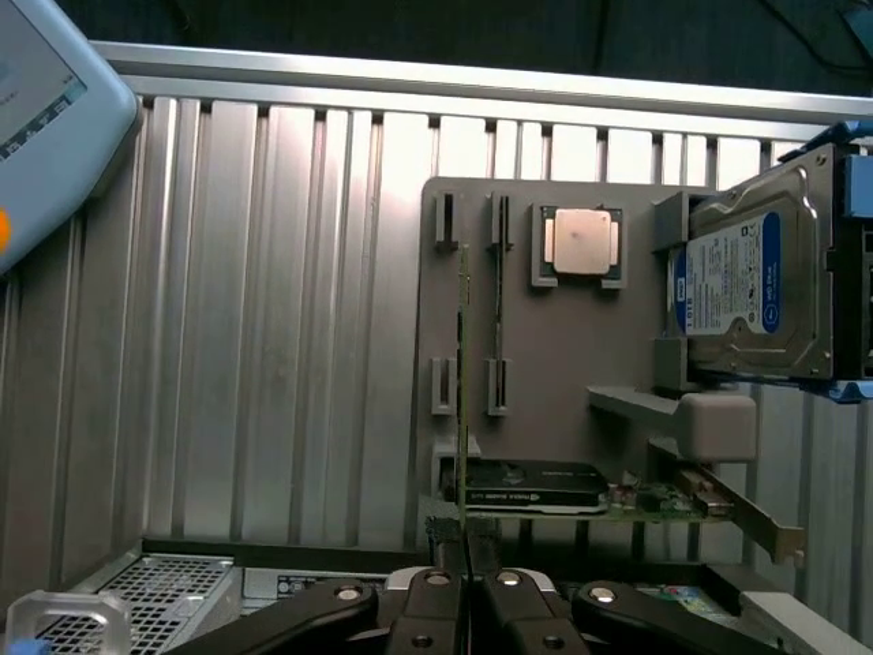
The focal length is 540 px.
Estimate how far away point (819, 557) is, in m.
0.38
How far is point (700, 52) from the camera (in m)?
1.27
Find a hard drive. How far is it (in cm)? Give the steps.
Pixel: (768, 280)
Edge pixels: (768, 380), (771, 170)
Apparent span = sqrt((771 - 768)^2 + (380 - 170)^2) = 210 px
Physical span ≈ 10.3 cm
Distance from the camera = focal length * physical span / apparent span = 540 * 10.3 / 210 = 26.5 cm
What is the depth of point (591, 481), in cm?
30.6
